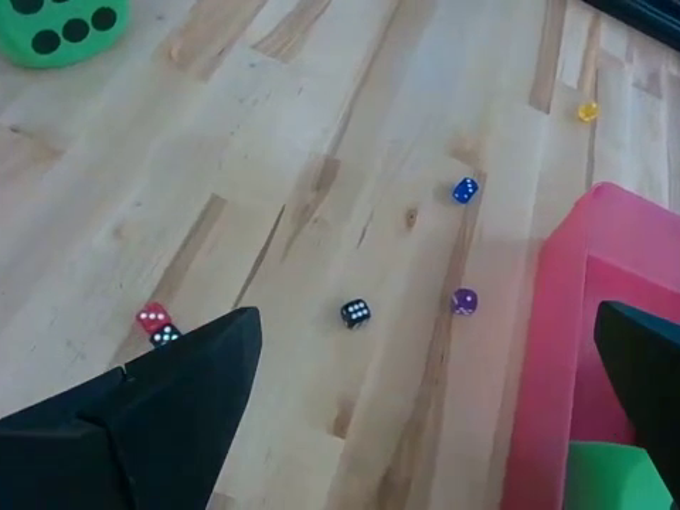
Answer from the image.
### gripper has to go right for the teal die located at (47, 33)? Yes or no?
no

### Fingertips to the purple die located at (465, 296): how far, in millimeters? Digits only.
198

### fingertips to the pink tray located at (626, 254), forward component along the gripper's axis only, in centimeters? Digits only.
23.7

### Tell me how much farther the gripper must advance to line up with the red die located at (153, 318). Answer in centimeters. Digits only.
12.3

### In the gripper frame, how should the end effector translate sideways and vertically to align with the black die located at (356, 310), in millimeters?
left 34; down 73

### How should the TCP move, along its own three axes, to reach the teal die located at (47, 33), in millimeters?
left 217; up 83; forward 204

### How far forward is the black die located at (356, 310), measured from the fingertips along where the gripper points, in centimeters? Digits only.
15.2

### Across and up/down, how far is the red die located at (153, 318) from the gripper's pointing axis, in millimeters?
left 140; down 63

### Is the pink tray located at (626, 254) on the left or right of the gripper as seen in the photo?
right

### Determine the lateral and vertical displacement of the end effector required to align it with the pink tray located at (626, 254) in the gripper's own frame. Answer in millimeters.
right 167; down 69

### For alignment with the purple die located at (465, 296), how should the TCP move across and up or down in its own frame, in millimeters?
right 35; down 77

